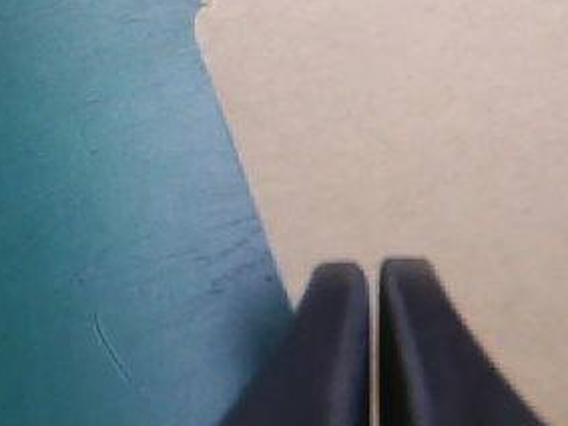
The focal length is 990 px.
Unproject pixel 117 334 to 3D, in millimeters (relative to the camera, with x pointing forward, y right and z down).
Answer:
(290, -46, 33)

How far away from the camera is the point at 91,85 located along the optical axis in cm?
33.4

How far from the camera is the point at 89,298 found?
0.968ft

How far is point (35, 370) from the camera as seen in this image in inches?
11.21

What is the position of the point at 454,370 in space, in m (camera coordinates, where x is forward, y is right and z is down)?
(0.091, 0.015, 0.014)

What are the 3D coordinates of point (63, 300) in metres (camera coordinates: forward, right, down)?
(0.295, -0.062, 0.024)

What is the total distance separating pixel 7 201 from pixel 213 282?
69mm

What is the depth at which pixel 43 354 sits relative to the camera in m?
0.287

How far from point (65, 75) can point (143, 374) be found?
0.109 meters

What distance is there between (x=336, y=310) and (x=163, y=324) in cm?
19.3

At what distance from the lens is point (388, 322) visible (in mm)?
103

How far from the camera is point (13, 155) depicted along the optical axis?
12.58 inches

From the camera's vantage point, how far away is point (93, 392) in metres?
0.282

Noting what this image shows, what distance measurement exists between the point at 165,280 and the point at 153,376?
28 millimetres

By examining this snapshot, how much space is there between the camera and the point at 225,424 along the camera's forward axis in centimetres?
8.5

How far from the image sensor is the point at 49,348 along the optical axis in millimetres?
288
